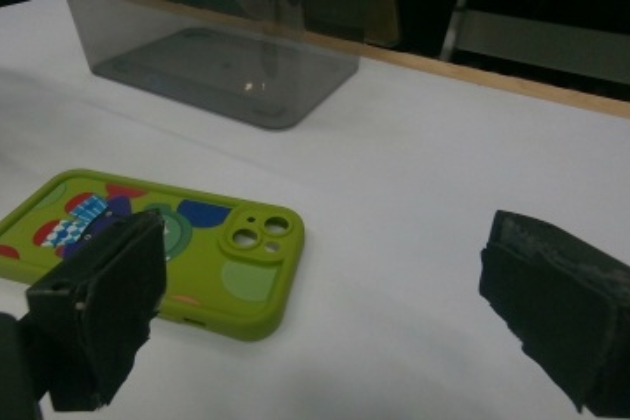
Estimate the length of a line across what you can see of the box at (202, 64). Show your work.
Real size ≈ 25.1 cm
Endpoints: (90, 64), (357, 64)
Size in pixels = 357 - 90 = 267 px
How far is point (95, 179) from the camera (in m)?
0.225
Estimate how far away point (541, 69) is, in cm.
146.3
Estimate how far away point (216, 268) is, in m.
0.178
